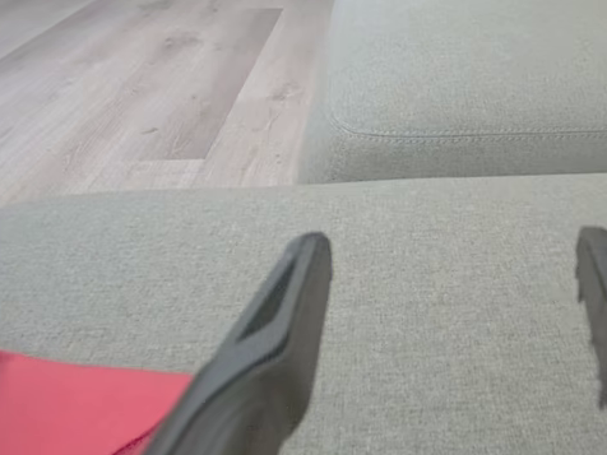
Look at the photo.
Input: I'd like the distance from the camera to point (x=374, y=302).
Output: 300 millimeters
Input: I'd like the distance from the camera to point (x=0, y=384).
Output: 291 millimeters
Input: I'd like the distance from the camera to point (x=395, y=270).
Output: 321 millimeters
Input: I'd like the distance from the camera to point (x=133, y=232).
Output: 401 millimeters
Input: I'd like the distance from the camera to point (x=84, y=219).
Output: 424 millimeters
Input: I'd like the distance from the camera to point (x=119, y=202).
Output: 446 millimeters
